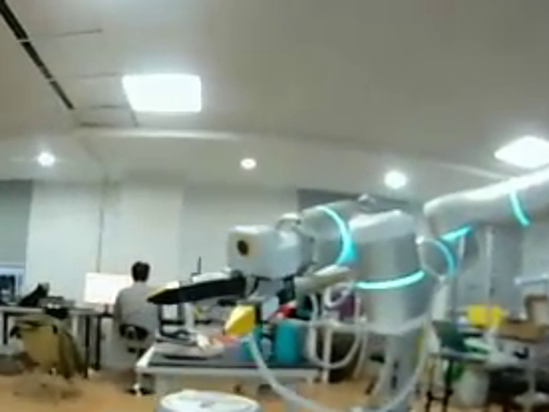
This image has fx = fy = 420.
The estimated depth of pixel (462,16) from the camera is 2.19 meters.
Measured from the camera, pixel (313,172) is 5.02 meters away.
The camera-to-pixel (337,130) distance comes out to 3.99 meters.
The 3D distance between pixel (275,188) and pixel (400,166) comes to 1.61 meters.
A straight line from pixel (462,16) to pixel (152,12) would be 1.83 meters long.
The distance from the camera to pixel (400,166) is 4.68 meters.
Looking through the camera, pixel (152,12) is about 2.29 meters away.
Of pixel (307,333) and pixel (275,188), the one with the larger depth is pixel (275,188).
